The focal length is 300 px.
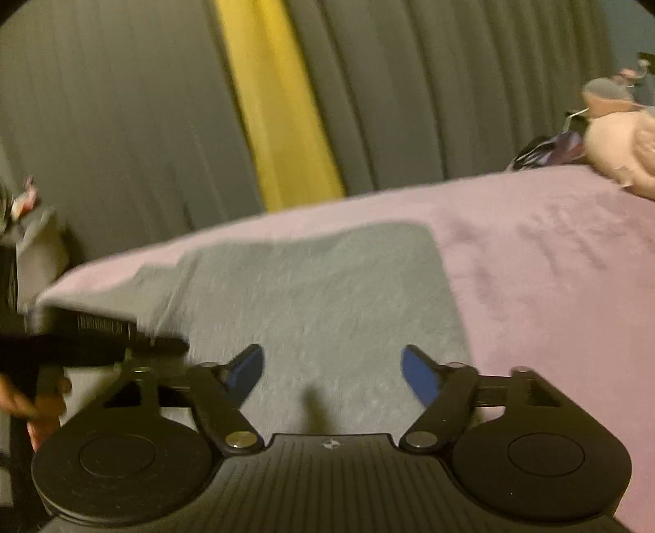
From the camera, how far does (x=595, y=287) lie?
0.733 ft

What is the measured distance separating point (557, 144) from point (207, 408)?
3.797 feet

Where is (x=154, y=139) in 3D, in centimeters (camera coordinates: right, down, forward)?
(-74.8, -60.2, 102.2)

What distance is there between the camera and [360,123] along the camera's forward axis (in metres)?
1.015

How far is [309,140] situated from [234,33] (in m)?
0.535

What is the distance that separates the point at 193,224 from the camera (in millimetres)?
1222

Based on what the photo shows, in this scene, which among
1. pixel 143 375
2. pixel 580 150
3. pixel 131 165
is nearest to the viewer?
pixel 143 375

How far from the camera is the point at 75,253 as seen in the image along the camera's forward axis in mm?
1295

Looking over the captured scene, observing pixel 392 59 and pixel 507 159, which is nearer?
pixel 392 59

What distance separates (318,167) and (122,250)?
106.7cm

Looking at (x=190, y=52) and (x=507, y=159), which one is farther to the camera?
(x=507, y=159)

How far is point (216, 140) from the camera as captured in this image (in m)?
1.038

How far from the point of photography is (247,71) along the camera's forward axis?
0.891m

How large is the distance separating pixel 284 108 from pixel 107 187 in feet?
3.044

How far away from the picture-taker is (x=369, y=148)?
1.069 m

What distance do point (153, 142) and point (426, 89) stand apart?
1114 mm

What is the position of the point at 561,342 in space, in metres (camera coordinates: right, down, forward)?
(0.192, 0.050, 0.201)

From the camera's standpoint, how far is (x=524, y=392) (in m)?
0.073

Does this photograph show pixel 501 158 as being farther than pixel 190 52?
Yes

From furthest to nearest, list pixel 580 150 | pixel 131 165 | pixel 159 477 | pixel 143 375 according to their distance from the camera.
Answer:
1. pixel 131 165
2. pixel 580 150
3. pixel 143 375
4. pixel 159 477

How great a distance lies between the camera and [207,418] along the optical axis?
0.213ft

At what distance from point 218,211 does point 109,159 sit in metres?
0.640

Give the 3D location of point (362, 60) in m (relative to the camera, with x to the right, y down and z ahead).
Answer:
(0.105, -0.791, 0.879)
